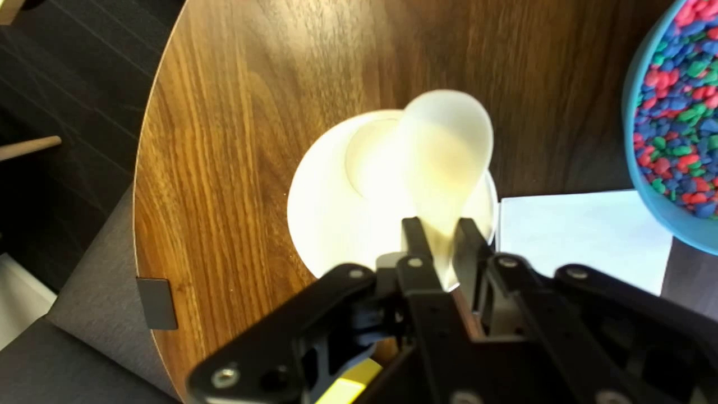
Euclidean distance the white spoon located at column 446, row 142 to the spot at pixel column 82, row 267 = 1323 mm.
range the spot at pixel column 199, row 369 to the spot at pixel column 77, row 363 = 1448 mm.
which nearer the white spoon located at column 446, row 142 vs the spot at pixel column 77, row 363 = The white spoon located at column 446, row 142.
